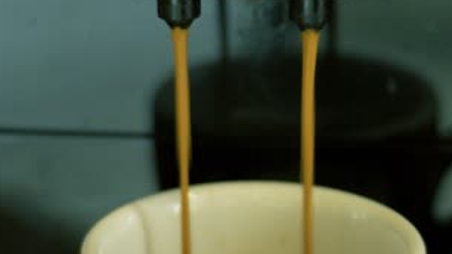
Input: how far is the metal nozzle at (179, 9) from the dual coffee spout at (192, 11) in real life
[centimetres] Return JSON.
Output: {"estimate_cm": 0.3}
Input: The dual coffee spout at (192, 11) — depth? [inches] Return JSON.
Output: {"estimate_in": 12.3}
